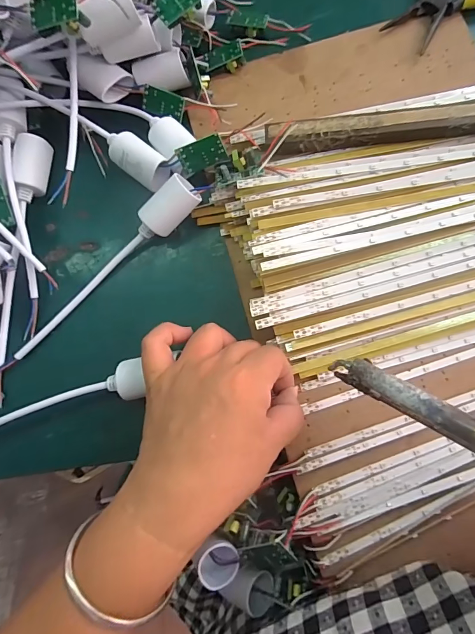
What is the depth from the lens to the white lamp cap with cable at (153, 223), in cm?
28.1
